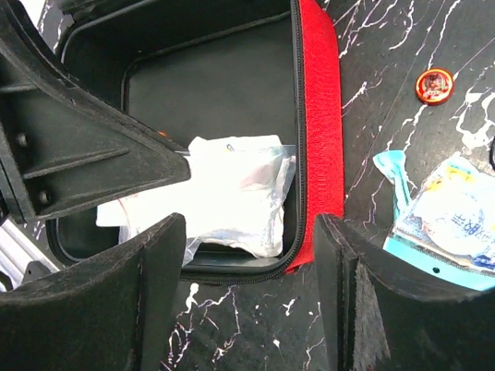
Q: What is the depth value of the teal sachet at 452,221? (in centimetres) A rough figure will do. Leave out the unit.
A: 24
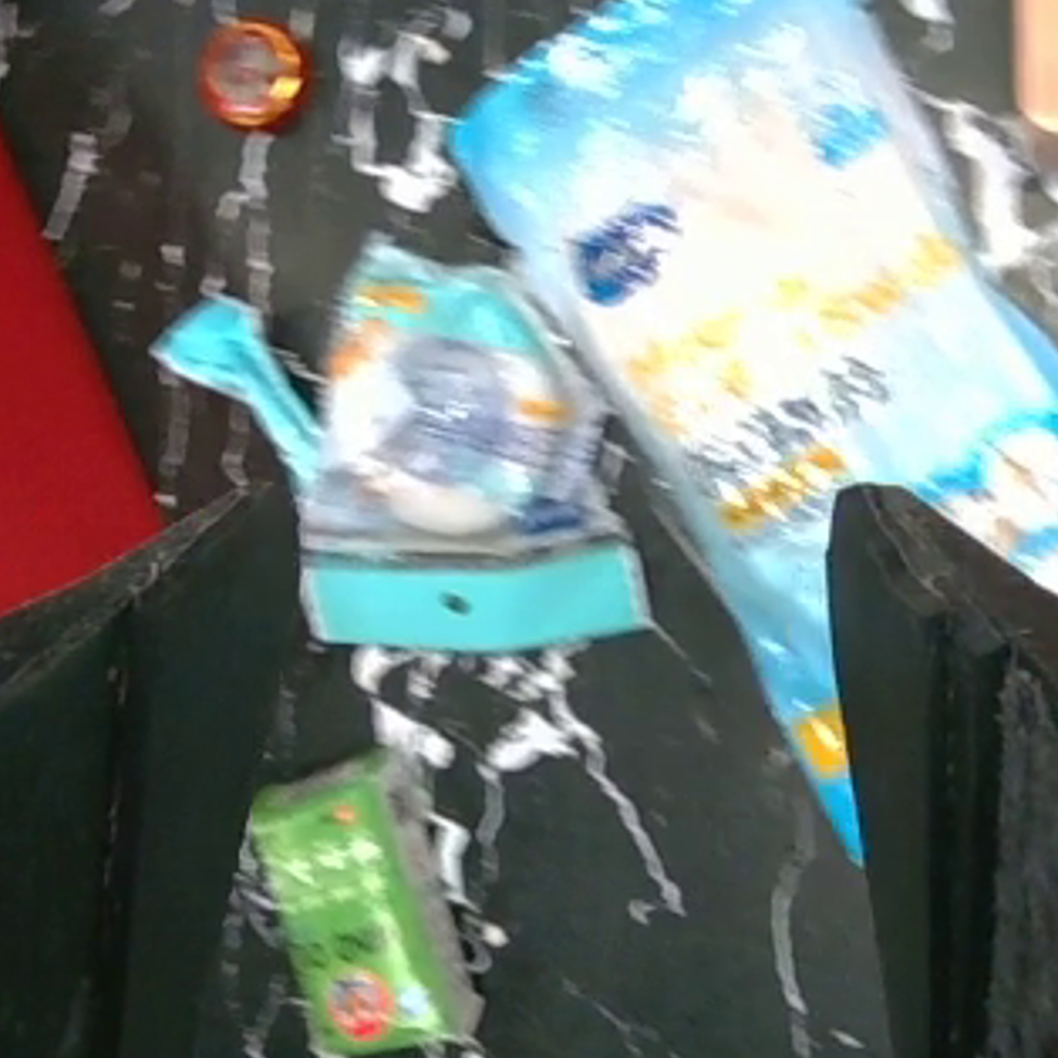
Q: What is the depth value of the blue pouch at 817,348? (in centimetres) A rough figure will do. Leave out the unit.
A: 26
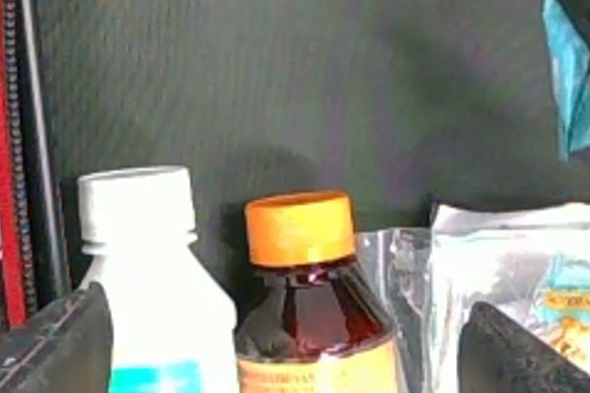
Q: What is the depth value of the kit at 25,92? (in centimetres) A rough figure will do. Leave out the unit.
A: 19
